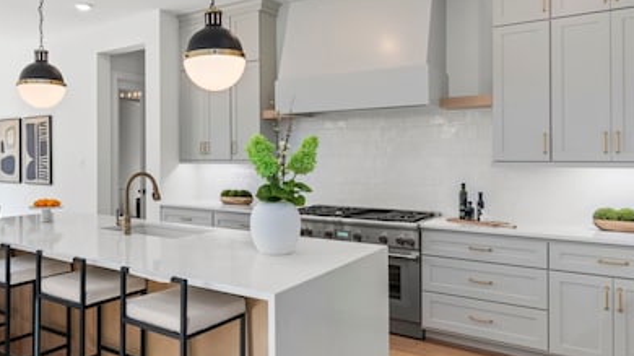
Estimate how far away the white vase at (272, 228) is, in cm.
232.2
